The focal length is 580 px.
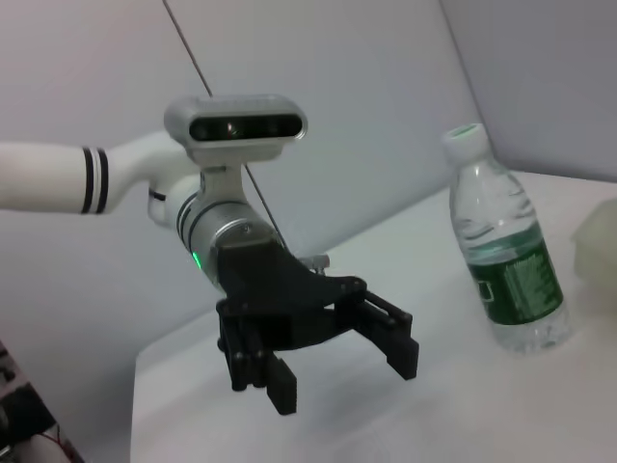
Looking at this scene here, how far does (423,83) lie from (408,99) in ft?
0.111

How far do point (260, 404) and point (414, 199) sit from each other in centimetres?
47.8

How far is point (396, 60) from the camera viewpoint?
0.867 m

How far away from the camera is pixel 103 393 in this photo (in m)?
0.861

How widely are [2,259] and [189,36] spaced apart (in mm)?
389

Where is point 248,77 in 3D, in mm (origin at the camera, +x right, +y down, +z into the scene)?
(-93, -217, 818)

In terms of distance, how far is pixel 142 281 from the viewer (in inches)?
33.09

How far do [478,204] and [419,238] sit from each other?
14.27 inches

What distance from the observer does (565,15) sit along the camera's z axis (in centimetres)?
62.6

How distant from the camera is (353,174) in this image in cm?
89.1

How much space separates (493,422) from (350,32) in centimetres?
60.8

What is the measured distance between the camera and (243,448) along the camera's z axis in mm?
500

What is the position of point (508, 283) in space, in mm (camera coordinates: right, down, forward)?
(139, 36, 421)

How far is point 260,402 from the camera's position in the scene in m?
0.558

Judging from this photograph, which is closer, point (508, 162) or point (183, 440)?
point (183, 440)

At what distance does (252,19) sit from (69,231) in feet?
1.252

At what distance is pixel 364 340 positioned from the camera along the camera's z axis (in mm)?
583

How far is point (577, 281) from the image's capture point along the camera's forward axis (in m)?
0.519

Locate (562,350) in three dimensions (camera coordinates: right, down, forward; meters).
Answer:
(0.185, 0.088, 0.441)

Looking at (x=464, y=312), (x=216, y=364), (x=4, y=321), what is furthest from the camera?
(x=4, y=321)

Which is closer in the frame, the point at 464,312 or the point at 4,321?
the point at 464,312

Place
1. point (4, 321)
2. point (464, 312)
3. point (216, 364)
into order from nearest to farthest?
point (464, 312)
point (216, 364)
point (4, 321)

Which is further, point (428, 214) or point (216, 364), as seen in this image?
point (428, 214)
